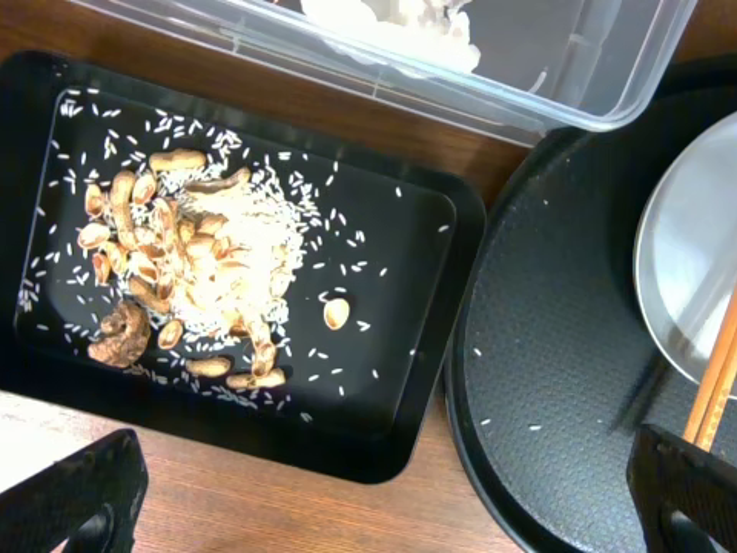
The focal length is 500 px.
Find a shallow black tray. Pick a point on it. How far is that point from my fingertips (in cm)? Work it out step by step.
Where the fingertips would meet: at (386, 453), depth ≈ 9.5 cm
Shallow black tray: at (323, 430), depth ≈ 33.0 cm
Forward = object depth - fingertip depth = 33.0 - 9.5 = 23.5 cm
Right of the fingertips ≈ -4.4 cm
Down from the fingertips ≈ 6.8 cm
Total distance = √(forward² + right² + down²) = √(23.5² + (-4.4)² + 6.8²) = 24.9 cm
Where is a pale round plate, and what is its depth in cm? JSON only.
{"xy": [705, 205], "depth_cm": 31.1}
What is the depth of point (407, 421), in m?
0.317
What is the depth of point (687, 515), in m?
0.079
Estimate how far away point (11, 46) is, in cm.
29.1
